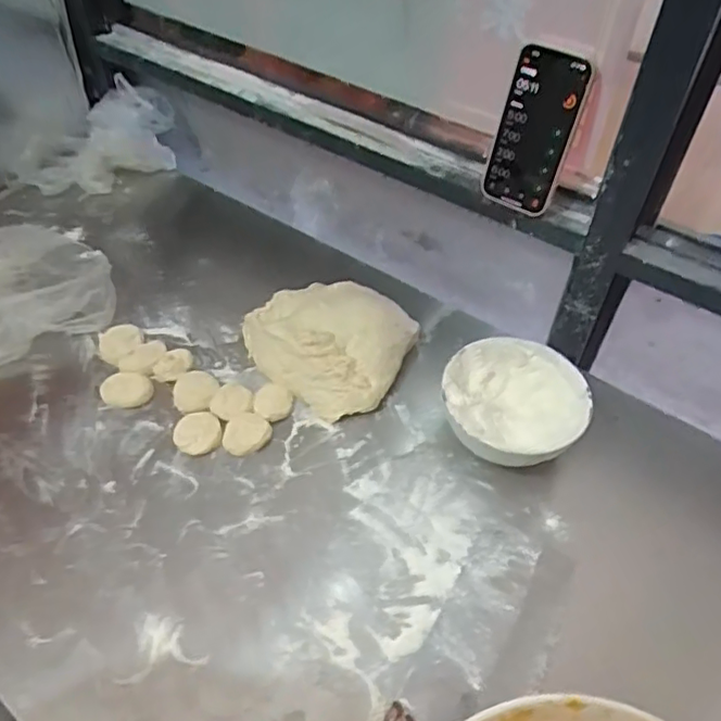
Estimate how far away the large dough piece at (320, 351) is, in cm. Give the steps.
Opposite edges: (252, 310), (377, 407)
Real size across the line of sight ≈ 18.1 cm
Size in the image = √((377 - 252)² + (407 - 310)²) = 158 px
Focal length ≈ 620 px
Distance = focal length · real size / size in the image = 620 · 18.1 / 158 = 71.0 cm
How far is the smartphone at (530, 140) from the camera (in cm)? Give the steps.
Opposite edges: (561, 50), (511, 210)
Real size across the line of sight ≈ 16.1 cm
Size in the image = √((561 - 511)² + (210 - 50)²) = 168 px
Distance = focal length · real size / size in the image = 620 · 16.1 / 168 = 59.4 cm
